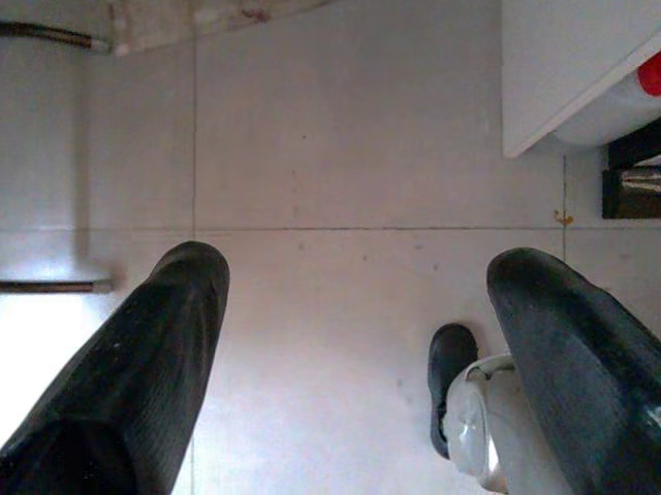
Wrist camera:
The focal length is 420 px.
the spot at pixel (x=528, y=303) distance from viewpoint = 0.084 m
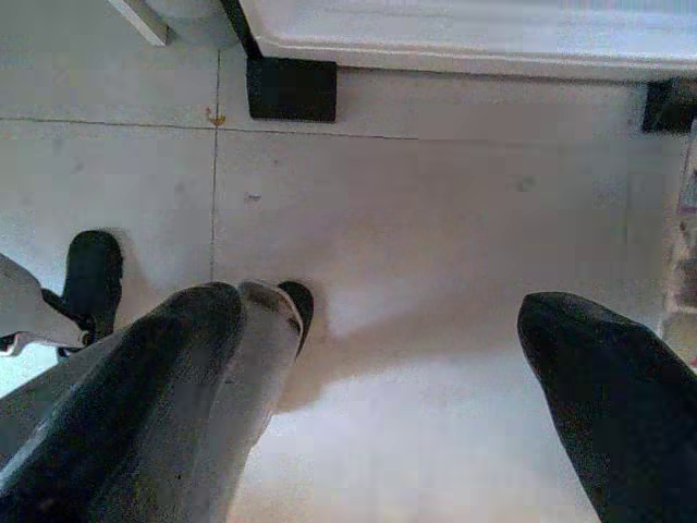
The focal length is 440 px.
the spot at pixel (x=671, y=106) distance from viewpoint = 0.591 m
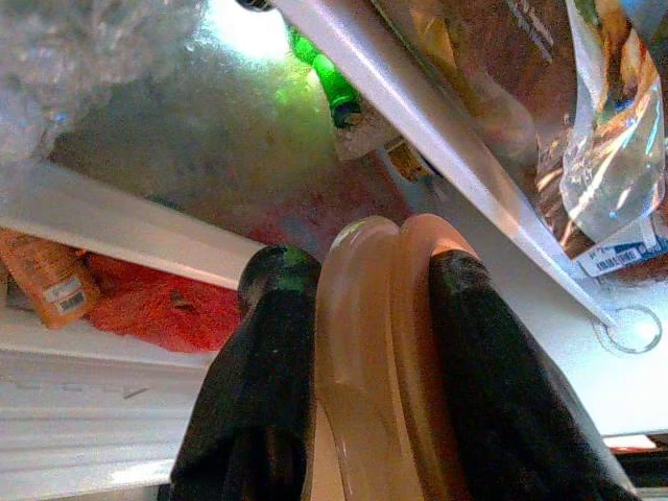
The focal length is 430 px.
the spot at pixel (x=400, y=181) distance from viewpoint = 0.590 m
